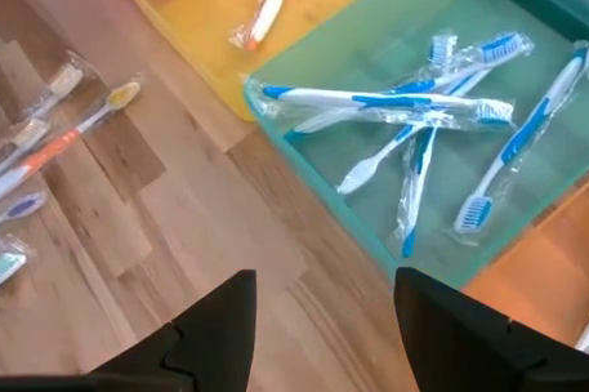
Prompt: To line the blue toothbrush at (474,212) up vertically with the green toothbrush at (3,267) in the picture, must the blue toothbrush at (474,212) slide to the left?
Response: yes

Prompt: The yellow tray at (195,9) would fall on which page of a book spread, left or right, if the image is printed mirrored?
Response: right

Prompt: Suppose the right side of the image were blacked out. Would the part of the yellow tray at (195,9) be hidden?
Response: no

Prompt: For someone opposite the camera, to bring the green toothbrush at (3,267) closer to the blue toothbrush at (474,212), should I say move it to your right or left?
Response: left

